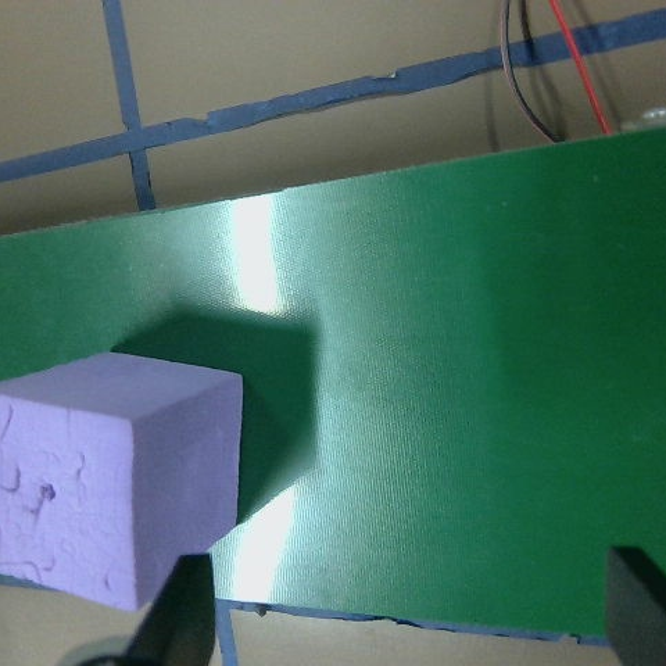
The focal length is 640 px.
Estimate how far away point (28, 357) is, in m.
0.262
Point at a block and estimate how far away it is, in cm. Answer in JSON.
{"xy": [108, 451], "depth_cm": 18.1}
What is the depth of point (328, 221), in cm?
20.5
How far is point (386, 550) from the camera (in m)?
0.219
